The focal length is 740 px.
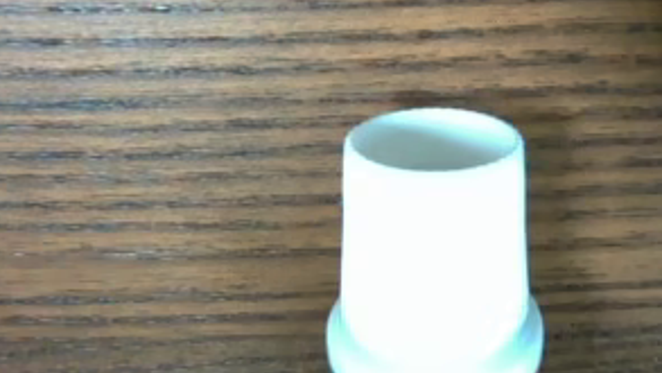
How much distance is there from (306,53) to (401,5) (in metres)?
0.01

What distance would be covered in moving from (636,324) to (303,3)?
54mm

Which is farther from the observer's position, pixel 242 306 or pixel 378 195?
pixel 242 306

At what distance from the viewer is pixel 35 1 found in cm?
7.8

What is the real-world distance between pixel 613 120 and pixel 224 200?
44mm

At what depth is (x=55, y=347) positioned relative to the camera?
0.314 ft

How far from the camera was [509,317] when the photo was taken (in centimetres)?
6.7

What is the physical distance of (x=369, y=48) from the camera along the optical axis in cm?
7.6

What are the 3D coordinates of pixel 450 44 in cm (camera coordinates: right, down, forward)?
(1.2, -1.5, 7.5)

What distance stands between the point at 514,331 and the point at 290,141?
0.03 m

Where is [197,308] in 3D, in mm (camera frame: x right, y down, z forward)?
(-16, 15, 91)

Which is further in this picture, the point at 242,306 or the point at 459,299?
the point at 242,306

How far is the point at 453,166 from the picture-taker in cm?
6.4

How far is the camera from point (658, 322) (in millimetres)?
85

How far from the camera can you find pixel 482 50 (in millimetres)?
75

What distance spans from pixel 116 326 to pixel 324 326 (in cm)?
2.5

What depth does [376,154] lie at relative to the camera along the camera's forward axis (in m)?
0.07

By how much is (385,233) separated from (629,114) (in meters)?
0.03

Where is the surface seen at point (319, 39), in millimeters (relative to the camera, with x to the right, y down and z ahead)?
(-1, -15, 76)

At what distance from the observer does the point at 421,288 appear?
65mm
